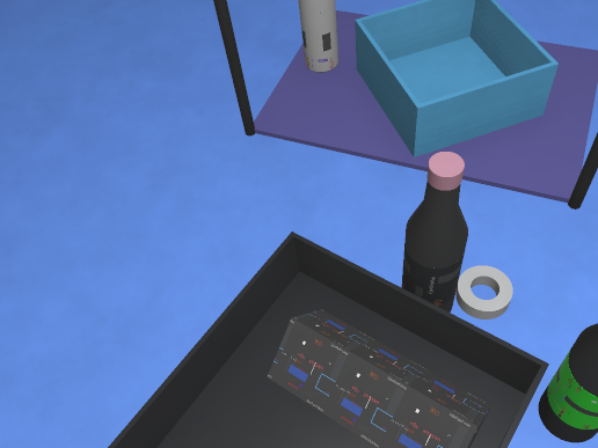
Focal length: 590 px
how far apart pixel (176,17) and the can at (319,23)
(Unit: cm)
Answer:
34.3
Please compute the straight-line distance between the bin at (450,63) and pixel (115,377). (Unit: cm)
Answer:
66.2
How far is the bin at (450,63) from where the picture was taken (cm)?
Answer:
91.9
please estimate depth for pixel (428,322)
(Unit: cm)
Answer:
61.7
